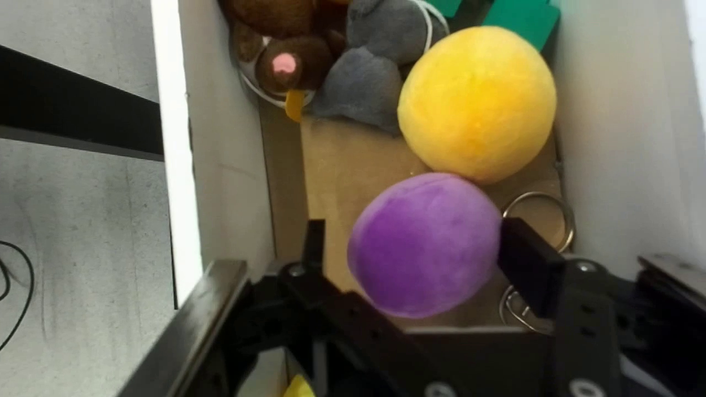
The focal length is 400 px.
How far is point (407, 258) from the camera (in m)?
0.151
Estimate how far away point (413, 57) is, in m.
0.188
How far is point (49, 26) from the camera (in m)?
0.793
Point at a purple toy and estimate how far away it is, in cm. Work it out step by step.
Pixel: (426, 248)
Edge pixels: (362, 288), (491, 202)
Apparent size = √((491 - 362)² + (288 - 202)²) = 155 px
Real size ≈ 6.2 cm
Depth = focal length × real size / apparent size = 400 × 6.2 / 155 = 16.0 cm
